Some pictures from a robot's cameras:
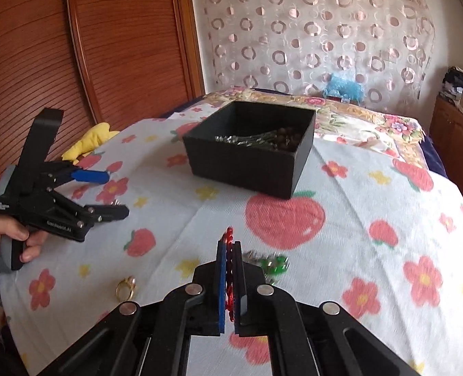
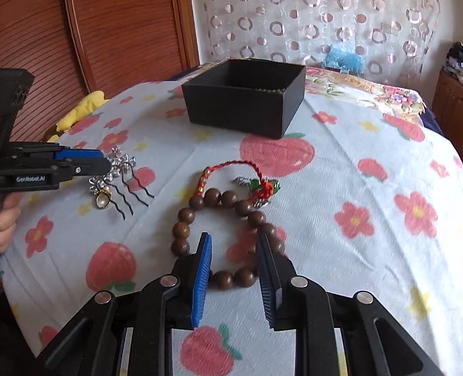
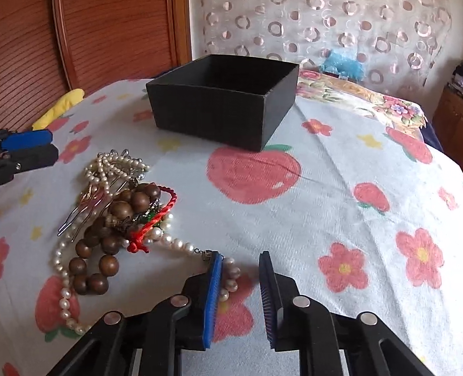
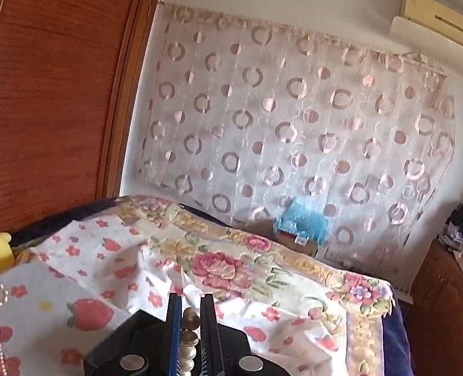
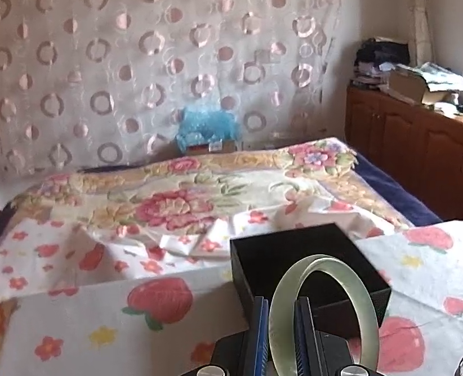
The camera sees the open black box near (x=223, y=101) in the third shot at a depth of 0.18 metres.
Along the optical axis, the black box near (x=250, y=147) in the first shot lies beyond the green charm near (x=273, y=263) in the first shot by 0.04 metres.
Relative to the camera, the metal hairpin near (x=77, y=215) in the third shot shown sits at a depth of 0.16 metres.
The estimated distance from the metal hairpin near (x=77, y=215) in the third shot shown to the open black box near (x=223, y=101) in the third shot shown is 0.16 metres.
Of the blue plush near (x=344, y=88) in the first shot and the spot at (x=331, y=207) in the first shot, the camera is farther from the blue plush near (x=344, y=88) in the first shot.
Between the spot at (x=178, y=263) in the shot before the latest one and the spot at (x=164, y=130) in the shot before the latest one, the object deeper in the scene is the spot at (x=164, y=130) in the shot before the latest one.
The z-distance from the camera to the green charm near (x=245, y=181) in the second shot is 0.19 metres.
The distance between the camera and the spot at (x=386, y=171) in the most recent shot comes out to 1.98 metres.
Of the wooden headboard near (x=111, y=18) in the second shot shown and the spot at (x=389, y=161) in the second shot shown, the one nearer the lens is the spot at (x=389, y=161) in the second shot shown.
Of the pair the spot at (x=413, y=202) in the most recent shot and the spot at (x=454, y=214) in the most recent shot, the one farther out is the spot at (x=454, y=214) in the most recent shot.
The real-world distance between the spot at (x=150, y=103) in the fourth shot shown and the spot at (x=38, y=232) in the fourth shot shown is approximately 1.59 metres.
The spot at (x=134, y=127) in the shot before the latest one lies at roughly 2.38 metres from the camera.
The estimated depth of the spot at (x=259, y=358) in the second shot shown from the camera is 0.10 metres.
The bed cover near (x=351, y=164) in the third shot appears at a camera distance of 0.19 metres.
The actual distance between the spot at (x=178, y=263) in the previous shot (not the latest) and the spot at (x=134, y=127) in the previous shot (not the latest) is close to 1.62 metres.
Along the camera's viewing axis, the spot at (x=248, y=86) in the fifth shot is 2.13 metres out.
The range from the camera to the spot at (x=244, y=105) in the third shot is 0.17 metres.
